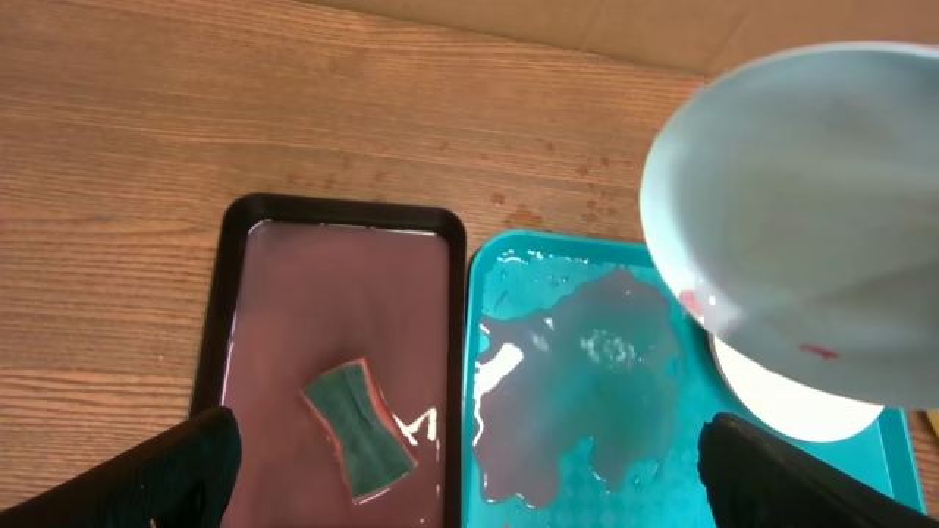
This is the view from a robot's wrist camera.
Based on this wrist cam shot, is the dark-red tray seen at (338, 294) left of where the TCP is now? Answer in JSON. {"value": true}
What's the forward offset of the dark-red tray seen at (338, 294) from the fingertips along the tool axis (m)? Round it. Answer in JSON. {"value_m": 0.27}
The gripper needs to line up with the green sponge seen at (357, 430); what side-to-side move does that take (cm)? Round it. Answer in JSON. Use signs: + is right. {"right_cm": -8}
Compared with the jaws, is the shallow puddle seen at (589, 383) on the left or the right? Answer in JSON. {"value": "right"}
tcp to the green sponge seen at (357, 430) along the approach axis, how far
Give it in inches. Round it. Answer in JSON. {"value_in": 7}
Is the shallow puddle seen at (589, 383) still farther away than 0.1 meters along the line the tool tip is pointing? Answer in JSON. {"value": true}
